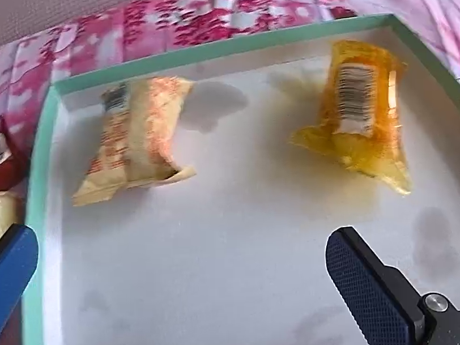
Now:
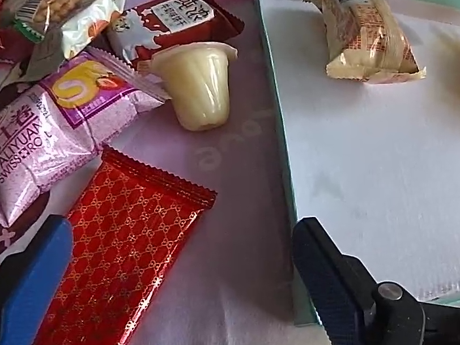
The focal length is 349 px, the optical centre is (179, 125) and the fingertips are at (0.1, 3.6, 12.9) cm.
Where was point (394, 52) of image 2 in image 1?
[140, 162]
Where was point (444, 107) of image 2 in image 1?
[260, 183]
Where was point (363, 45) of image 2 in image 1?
[105, 165]
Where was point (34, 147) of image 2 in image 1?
out of view
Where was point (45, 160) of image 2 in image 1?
out of view
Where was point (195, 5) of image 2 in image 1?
out of view
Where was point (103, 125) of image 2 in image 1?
out of view
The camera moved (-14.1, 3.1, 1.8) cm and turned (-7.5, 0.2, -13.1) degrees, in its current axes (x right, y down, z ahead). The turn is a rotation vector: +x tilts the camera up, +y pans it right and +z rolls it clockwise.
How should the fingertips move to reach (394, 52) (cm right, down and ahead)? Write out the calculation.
Same point in image 1: (140, 162)
Lens distortion: too large to triangulate
Estimated depth ≈ 16.4 cm
Right of the camera ≈ 11.9 cm
Down from the camera ≈ -4.1 cm
Offset = (right, down, depth) - fingertips = (11.9, -4.1, 16.4) - (0.1, 3.6, 12.9) = (11.8, -7.7, 3.5) cm
Between the fingers? no
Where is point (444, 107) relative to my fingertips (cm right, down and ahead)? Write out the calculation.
Same point in image 1: (260, 183)
Lens distortion: too large to triangulate
Estimated depth ≈ 18.9 cm
Right of the camera ≈ 18.2 cm
Down from the camera ≈ -1.3 cm
Offset = (right, down, depth) - fingertips = (18.2, -1.3, 18.9) - (0.1, 3.6, 12.9) = (18.1, -4.9, 6.0) cm
Between the fingers? no
